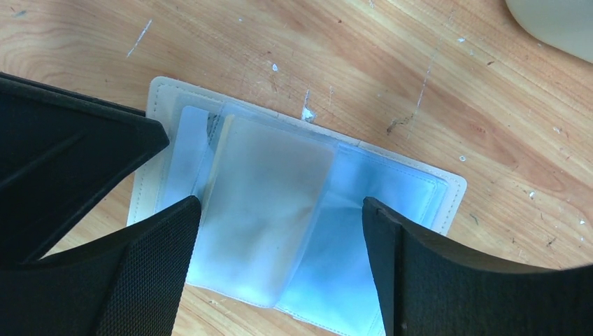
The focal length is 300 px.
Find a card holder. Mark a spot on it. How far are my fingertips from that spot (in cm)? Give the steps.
Where the fingertips would meet: pixel (281, 205), depth ~ 14.9 cm
Card holder: pixel (280, 176), depth ~ 15.3 cm
Ahead = object depth - fingertip depth = 15.3 - 14.9 = 0.4 cm
Right of the fingertips ~ -0.1 cm
Down from the fingertips ~ -1.4 cm
Distance = sqrt(ahead**2 + right**2 + down**2) = sqrt(0.4**2 + (-0.1)**2 + (-1.4)**2) = 1.5 cm
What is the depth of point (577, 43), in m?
0.132
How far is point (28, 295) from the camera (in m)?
0.053
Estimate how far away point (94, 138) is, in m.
0.113
